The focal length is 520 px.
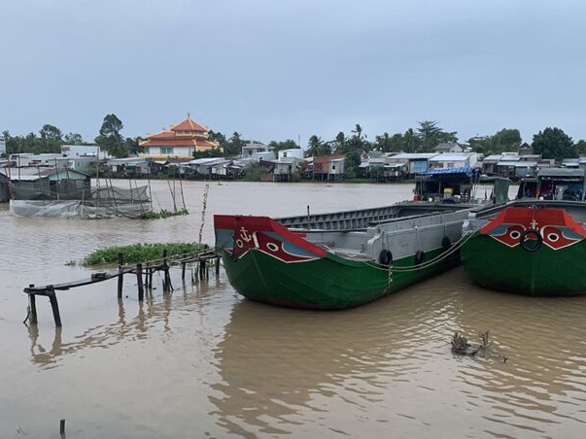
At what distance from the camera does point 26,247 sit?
19.3m

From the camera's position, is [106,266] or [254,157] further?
[254,157]

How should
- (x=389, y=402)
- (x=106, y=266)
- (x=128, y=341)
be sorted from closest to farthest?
(x=389, y=402) → (x=128, y=341) → (x=106, y=266)

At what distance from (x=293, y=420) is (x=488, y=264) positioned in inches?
264

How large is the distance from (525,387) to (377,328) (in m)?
2.98

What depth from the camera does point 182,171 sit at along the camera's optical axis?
72.1 metres

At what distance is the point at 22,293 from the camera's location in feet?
40.7

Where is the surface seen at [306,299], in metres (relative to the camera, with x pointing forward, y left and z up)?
(9.93, -0.26, -1.53)

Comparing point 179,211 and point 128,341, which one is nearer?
point 128,341

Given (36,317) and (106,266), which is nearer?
(36,317)

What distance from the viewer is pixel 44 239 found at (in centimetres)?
2106

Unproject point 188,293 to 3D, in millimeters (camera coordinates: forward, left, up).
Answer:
(12312, 2483, -1759)

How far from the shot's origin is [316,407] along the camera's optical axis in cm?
668

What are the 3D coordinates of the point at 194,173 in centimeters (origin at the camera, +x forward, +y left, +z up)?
(7192, 1357, 638)

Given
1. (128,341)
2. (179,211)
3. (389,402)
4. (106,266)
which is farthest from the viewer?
(179,211)

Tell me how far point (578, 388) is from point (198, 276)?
9.07 m

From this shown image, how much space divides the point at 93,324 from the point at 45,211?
20.2 meters

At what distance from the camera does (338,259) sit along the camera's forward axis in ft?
31.2

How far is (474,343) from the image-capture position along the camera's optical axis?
29.2ft

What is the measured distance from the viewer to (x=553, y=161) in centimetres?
5753

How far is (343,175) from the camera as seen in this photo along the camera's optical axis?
64429mm

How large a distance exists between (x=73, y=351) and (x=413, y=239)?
753cm

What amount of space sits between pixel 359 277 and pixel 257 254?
2083 mm
